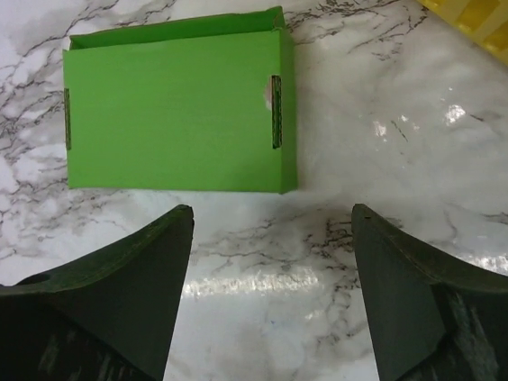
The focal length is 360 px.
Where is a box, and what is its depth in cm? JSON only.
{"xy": [179, 103], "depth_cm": 18.1}
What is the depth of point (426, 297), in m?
0.073
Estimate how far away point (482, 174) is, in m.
0.173
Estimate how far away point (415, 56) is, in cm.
18.0
